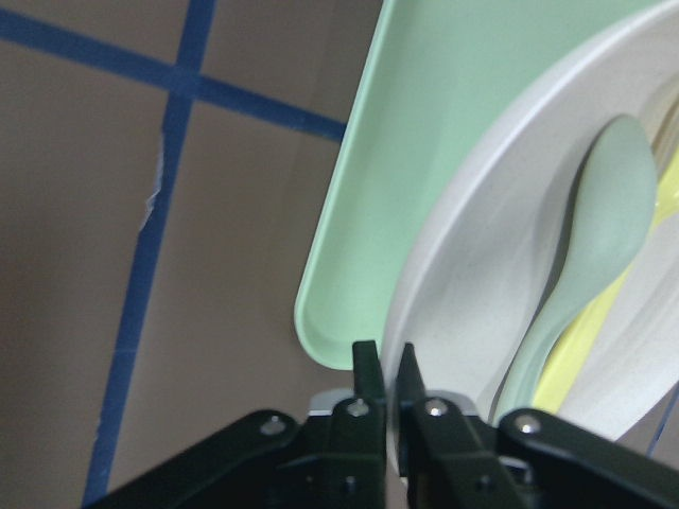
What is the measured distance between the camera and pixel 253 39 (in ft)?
0.665

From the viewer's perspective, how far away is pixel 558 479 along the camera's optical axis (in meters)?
0.096

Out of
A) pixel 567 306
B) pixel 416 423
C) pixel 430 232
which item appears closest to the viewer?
pixel 416 423

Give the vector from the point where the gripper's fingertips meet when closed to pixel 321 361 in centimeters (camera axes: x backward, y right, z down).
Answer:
(-9.7, -2.5, 1.7)

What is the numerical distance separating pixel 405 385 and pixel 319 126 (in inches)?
5.40

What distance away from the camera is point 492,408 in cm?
20.1

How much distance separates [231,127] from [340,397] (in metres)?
0.133

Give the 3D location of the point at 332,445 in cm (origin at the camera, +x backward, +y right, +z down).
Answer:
(-9.8, -0.3, 3.8)

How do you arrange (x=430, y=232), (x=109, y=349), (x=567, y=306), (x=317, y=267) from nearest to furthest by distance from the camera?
(x=430, y=232), (x=567, y=306), (x=109, y=349), (x=317, y=267)

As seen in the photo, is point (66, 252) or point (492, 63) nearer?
point (66, 252)

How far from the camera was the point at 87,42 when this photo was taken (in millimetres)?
179

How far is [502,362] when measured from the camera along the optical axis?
0.193m

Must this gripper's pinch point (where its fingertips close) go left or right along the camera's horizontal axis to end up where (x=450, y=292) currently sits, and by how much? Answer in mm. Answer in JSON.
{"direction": "right", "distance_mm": 22}

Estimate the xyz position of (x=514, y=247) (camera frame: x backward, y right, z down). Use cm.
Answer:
(-16.5, 5.5, -0.2)

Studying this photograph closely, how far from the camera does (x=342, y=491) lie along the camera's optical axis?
0.079 meters

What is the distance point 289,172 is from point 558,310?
0.127 m

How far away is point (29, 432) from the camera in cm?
21.2

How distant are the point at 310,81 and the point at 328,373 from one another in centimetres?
15.1

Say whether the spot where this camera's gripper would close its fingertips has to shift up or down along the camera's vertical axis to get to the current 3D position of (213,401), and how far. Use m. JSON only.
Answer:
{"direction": "down", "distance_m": 0.035}

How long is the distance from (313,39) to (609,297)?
0.163 m

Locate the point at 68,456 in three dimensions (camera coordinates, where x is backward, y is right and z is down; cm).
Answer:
(-22.2, -12.6, 9.2)

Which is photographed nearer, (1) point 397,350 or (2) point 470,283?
(1) point 397,350

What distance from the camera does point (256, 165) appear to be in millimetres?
219

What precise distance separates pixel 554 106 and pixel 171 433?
0.219m

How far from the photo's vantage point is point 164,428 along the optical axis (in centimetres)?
23.9

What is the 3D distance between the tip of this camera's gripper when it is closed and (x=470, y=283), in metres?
0.041

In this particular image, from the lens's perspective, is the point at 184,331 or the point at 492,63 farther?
the point at 492,63
